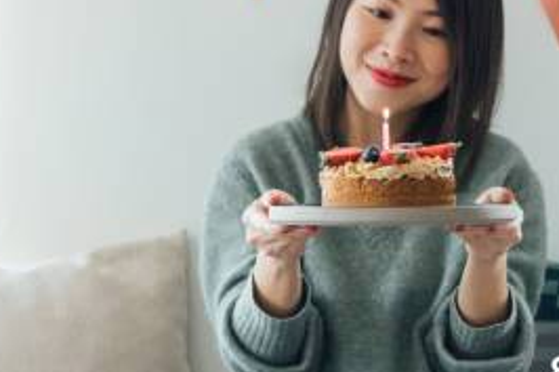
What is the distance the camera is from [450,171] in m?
1.49

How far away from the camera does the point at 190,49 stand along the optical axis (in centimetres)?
205

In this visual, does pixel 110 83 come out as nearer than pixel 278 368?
No

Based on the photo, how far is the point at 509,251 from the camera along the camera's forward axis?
1.66m

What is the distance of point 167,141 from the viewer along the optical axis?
2062 millimetres

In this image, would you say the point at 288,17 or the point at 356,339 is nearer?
the point at 356,339

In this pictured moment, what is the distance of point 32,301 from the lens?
1942 millimetres

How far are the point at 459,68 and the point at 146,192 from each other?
1.96 ft

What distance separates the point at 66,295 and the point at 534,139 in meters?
0.72

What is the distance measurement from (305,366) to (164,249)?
0.51 meters

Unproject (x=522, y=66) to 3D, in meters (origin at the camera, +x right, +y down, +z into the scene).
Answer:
(0.36, -0.18, 1.98)

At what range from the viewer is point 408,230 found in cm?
167

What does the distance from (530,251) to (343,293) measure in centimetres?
24

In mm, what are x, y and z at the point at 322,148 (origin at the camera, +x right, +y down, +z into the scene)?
(56, -49, 1741)

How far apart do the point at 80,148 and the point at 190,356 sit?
0.36 meters

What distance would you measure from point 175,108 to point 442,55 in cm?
53

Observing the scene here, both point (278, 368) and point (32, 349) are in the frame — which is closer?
point (278, 368)

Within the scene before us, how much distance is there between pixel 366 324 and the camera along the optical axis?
5.33 ft

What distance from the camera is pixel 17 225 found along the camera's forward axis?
2.09m

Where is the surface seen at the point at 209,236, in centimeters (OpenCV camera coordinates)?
(-9, 6, 174)

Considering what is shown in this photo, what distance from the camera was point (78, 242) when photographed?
81.9 inches
